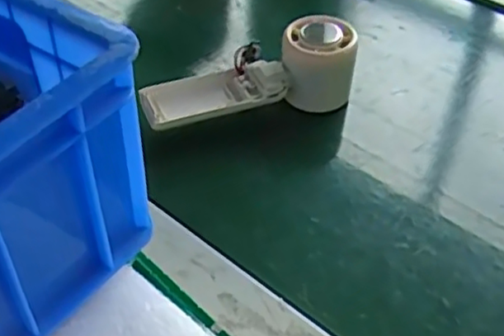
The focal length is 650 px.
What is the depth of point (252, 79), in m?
0.46
